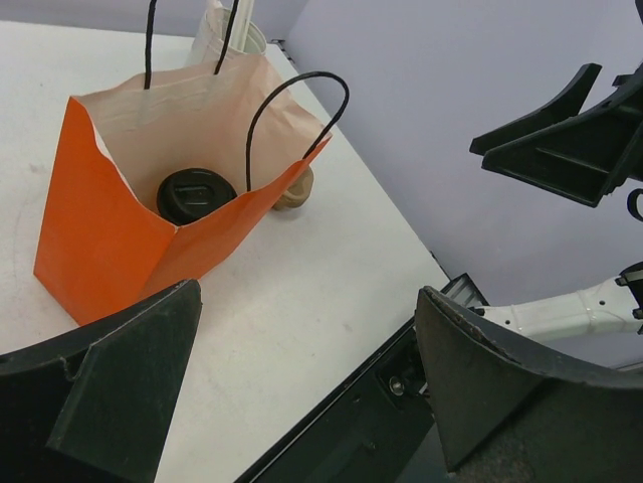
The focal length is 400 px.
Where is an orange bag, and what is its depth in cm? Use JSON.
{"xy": [108, 251], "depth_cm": 30.8}
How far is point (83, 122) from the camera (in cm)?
24.6
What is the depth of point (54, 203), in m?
0.319
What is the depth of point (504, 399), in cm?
7.6
